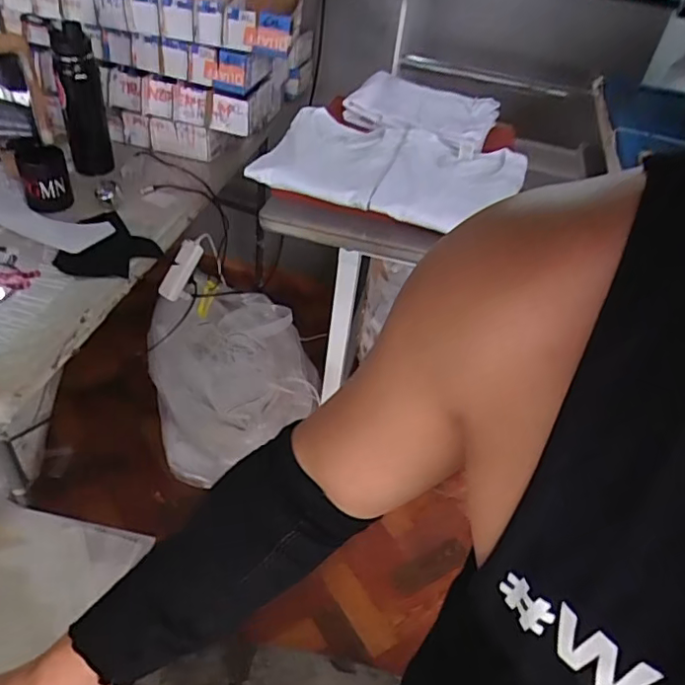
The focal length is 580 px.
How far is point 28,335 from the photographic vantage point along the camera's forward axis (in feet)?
2.829

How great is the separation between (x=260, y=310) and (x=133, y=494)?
0.649 m

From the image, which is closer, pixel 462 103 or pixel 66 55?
pixel 66 55

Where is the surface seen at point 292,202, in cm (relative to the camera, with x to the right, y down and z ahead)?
(-8.2, -22.9, 95.3)

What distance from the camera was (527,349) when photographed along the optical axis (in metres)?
0.239

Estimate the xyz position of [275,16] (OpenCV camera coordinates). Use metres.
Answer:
(-0.120, -0.589, 1.050)

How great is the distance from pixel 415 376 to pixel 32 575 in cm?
89.1

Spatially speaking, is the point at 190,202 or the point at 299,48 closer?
the point at 190,202

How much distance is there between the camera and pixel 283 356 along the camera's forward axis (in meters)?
1.417

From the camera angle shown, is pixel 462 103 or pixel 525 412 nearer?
pixel 525 412

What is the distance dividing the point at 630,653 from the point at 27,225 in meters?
1.112

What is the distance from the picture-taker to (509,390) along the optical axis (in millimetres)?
246

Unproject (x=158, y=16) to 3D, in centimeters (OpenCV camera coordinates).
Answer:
(-33.2, -58.9, 104.9)

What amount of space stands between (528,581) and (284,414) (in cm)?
107.7

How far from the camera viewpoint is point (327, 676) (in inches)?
50.05

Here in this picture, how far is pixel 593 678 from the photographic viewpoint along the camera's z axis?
23.9 centimetres

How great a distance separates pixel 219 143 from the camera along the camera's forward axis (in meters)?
1.292

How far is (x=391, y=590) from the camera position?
1.377 meters

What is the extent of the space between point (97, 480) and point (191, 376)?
543mm

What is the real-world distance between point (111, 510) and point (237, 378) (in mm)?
603

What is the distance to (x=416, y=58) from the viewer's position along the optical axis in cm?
136.8

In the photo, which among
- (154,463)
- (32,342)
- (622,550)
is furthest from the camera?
(154,463)

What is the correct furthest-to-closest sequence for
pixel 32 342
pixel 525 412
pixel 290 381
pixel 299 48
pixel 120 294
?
pixel 299 48 → pixel 290 381 → pixel 120 294 → pixel 32 342 → pixel 525 412
